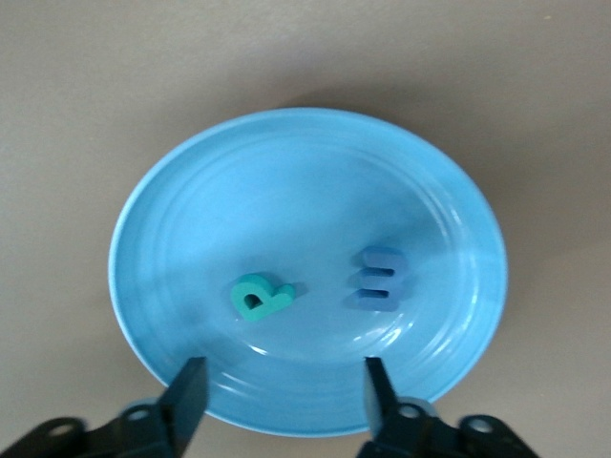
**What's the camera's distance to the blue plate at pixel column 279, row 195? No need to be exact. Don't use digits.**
eighteen centimetres

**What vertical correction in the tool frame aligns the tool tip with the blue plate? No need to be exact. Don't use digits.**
up by eight centimetres

